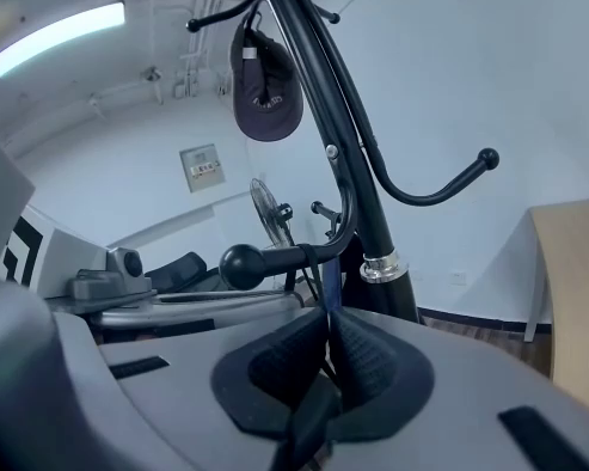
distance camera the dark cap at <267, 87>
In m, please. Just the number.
0.35

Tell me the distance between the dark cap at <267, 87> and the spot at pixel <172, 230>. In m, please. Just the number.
2.34

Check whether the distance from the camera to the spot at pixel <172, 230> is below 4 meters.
yes

